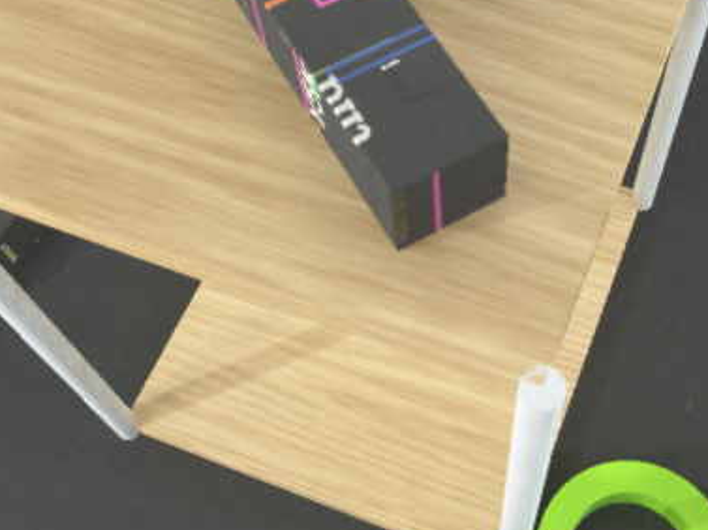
the box near (331, 17) distance from point (243, 450)	365 mm
point (483, 500) distance from point (273, 320)	188 mm
point (598, 273) distance from point (98, 393)	334 mm
point (138, 222) distance from point (590, 220)	161 mm
far object point (243, 450) vs the box near (331, 17)	point (243, 450)
depth to point (598, 273)	682 mm
